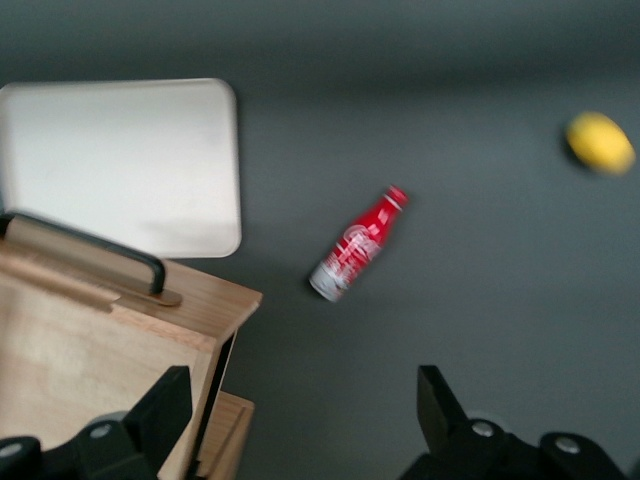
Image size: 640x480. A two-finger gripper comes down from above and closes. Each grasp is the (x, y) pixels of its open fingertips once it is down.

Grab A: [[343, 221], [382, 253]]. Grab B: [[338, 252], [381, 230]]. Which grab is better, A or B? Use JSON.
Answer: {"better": "A", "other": "too_narrow"}

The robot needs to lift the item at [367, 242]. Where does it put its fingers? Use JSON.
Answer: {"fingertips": [[340, 227], [379, 256]]}

